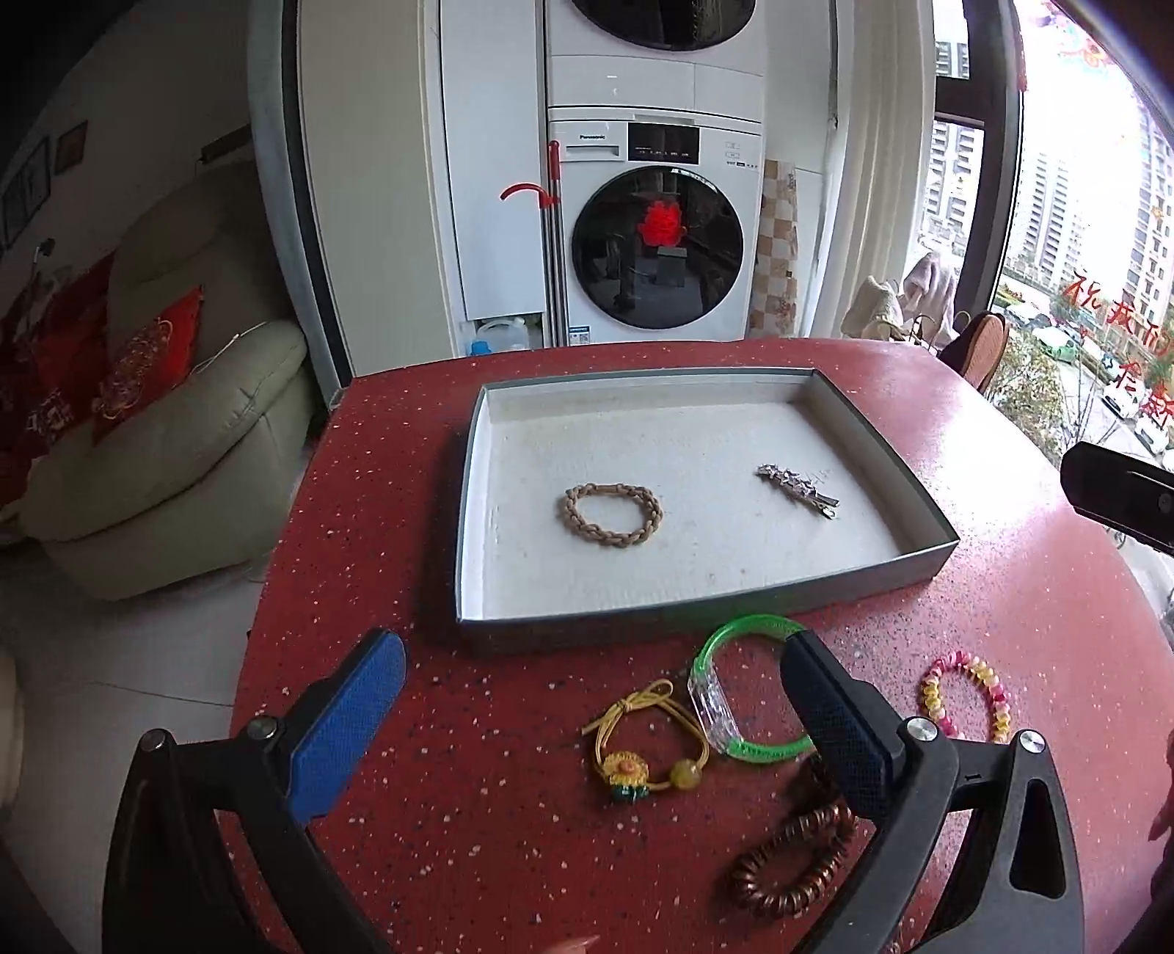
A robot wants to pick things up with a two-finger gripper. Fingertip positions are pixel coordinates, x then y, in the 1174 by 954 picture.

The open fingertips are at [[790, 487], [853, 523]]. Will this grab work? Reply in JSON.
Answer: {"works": false, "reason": "finger_hits_object"}

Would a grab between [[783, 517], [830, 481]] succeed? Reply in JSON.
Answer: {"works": true}

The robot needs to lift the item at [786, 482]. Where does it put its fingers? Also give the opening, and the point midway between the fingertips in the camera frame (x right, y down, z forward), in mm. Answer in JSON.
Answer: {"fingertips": [[782, 505], [806, 475]], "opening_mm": 42, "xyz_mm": [139, -8, 289]}

